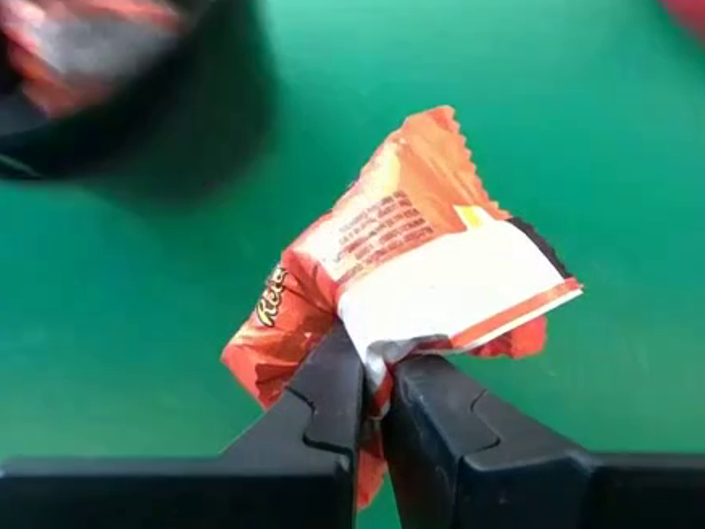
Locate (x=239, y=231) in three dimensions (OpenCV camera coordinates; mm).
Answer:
(-53, -16, 245)

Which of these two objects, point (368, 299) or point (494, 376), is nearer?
point (368, 299)

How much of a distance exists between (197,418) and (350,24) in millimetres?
203

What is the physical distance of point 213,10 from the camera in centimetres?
27.6

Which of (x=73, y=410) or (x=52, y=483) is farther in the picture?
(x=73, y=410)

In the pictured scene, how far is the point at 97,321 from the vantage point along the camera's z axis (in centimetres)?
24.3

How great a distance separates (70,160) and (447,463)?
0.526 ft

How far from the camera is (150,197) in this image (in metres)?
0.26

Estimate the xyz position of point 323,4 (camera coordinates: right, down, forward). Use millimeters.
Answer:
(-15, -134, 269)

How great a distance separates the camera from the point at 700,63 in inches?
9.30

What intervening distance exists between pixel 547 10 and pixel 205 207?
188mm

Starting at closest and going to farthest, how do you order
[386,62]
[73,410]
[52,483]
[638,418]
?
1. [52,483]
2. [638,418]
3. [73,410]
4. [386,62]

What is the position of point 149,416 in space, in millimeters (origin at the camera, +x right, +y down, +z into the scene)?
(-90, 68, 229)

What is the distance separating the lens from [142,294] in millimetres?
243

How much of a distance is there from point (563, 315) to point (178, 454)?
0.567 feet

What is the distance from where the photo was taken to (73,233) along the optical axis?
25.6cm

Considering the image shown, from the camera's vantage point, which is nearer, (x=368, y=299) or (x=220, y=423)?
(x=368, y=299)

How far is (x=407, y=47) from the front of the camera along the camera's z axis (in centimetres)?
25.7

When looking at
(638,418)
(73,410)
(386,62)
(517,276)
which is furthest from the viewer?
(386,62)

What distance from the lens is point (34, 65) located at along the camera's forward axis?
21.3 cm

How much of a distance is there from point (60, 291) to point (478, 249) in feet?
0.73

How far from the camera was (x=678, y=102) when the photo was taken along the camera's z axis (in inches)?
9.19

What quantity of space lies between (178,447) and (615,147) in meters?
0.23
